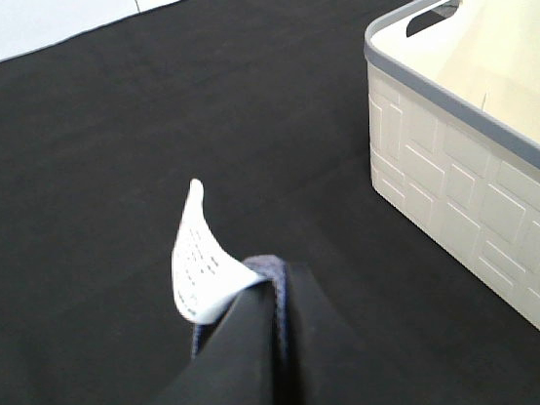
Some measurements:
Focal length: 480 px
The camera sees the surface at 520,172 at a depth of 38.5 cm.
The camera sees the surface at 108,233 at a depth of 61.2 cm.
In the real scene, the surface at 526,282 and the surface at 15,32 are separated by 94.6 cm, point to point.
